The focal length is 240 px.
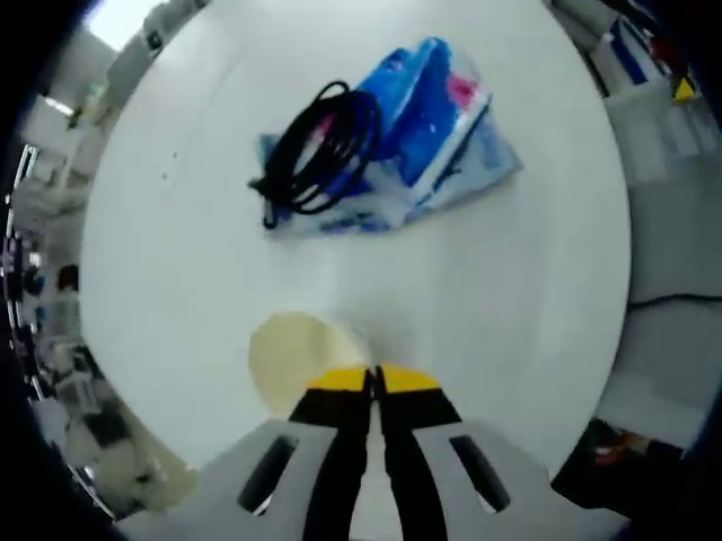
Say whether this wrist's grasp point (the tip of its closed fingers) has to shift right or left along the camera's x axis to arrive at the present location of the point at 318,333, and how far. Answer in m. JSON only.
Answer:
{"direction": "left", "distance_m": 0.022}

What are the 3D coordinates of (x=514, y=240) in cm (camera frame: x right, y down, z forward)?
(11.9, -2.0, 17.3)

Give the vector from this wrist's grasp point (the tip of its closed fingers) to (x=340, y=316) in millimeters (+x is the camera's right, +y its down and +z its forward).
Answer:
(-22, -9, 63)

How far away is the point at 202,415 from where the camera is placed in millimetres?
201

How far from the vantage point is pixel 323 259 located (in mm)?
191

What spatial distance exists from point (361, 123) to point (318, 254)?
0.11 m

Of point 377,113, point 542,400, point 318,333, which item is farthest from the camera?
point 542,400

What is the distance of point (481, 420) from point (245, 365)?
0.751ft

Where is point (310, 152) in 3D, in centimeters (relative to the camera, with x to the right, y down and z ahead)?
(-5.1, -9.5, 18.5)

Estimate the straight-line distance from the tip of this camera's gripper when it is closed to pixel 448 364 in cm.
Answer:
8.8

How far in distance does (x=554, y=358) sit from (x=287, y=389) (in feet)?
0.73

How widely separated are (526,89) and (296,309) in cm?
33.7

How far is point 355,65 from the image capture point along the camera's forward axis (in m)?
0.20

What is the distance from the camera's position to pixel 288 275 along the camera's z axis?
0.19m

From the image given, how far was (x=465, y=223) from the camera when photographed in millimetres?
179

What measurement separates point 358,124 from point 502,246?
5.69 inches

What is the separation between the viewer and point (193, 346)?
20.5 cm

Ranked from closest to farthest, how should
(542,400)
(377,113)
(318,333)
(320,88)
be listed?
1. (318,333)
2. (377,113)
3. (542,400)
4. (320,88)

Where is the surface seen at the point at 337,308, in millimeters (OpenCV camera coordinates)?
(-26, 35, 188)

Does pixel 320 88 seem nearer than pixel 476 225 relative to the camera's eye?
No

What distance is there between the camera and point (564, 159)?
168mm

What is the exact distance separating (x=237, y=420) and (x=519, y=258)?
0.33 m

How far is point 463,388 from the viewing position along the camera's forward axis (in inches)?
6.79

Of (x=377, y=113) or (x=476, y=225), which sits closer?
(x=377, y=113)

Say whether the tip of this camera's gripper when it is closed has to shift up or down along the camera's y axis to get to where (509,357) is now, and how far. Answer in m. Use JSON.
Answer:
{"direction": "down", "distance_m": 0.029}

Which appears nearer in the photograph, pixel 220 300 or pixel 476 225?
pixel 476 225

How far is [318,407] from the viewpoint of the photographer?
2.84 inches
